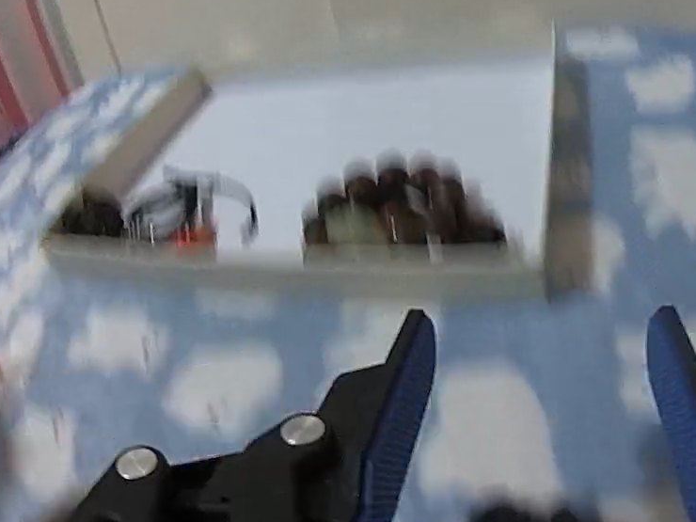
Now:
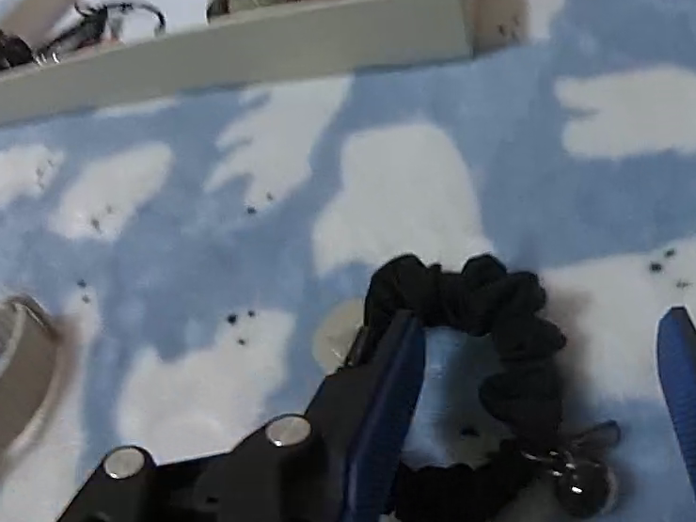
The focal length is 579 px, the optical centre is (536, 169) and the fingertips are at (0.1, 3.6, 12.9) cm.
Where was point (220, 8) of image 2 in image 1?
[318, 234]
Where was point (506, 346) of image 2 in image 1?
out of view
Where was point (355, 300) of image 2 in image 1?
out of view
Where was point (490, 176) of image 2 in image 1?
[563, 425]
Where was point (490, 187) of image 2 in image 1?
[563, 435]
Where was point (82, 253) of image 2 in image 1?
[199, 439]
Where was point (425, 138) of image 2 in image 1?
[509, 386]
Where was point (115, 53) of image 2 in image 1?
[220, 267]
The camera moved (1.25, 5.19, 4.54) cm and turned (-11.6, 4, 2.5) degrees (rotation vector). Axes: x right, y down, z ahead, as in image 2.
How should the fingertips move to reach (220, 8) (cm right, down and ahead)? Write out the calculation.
In image 1: (318, 234)
Lens distortion: too large to triangulate
Estimated depth ≈ 23.6 cm
Right of the camera ≈ -14.9 cm
Down from the camera ≈ -7.6 cm
Offset = (right, down, depth) - fingertips = (-14.9, -7.6, 23.6) - (0.1, 3.6, 12.9) = (-15.0, -11.2, 10.7) cm
Is that point where the fingertips would close? no
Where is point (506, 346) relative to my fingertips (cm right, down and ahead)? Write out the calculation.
In image 1: out of view, so can't triangulate
Estimated depth ≈ 12.4 cm
Right of the camera = (x - centre x) × depth / focal length = (506 - 536) × 12.4 / 579 = -0.6 cm
Down from the camera = (y - centre y) × depth / focal length = (346 - 169) × 12.4 / 579 = 3.8 cm
Offset = (right, down, depth) - fingertips = (-0.6, 3.8, 12.4) - (0.1, 3.6, 12.9) = (-0.7, 0.2, -0.5) cm
Is that point where the fingertips would close? yes
